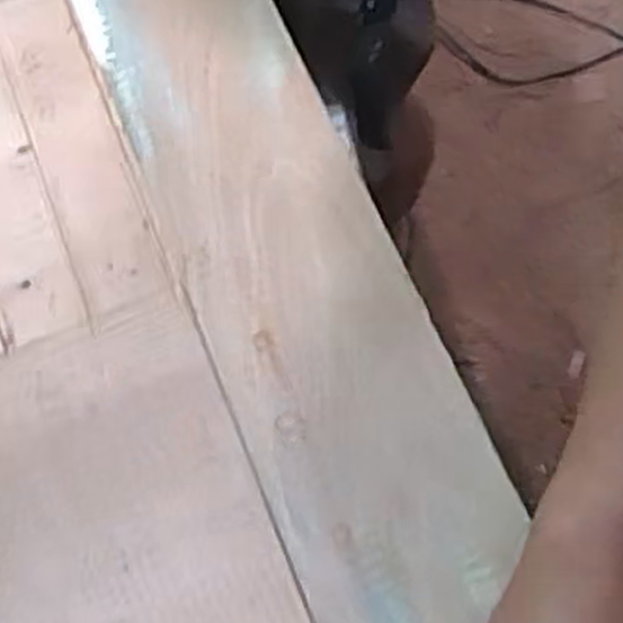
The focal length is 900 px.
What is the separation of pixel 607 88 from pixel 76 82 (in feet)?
3.829

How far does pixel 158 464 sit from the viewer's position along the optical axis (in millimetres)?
427

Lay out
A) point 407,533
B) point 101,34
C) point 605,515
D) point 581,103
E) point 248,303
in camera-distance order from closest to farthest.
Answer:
point 605,515 → point 407,533 → point 248,303 → point 101,34 → point 581,103

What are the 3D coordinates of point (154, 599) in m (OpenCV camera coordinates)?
(-0.062, 0.118, 0.406)

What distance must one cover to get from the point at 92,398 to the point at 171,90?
16.6cm

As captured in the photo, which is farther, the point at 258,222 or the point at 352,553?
the point at 258,222

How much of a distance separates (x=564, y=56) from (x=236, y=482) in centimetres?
126.1

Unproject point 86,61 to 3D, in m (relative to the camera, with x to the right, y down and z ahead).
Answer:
(-0.122, -0.139, 0.513)

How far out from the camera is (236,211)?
467 mm

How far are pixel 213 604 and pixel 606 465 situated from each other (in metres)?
0.174

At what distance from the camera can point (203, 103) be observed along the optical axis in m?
0.489

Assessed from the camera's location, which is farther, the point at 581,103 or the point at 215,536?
the point at 581,103

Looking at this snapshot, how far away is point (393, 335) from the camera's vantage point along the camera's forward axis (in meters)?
0.430

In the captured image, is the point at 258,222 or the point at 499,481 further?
the point at 258,222

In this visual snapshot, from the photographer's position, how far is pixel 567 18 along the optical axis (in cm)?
150.0

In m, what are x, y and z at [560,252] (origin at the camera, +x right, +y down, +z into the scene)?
(0.348, -0.081, 1.226)

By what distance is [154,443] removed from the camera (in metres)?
0.431

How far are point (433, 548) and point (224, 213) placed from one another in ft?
0.631

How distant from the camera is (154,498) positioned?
422 millimetres

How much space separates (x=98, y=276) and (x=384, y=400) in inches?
6.18

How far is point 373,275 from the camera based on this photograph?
1.454ft

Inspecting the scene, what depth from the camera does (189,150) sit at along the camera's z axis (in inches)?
18.94

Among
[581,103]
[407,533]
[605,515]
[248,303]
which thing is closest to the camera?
[605,515]
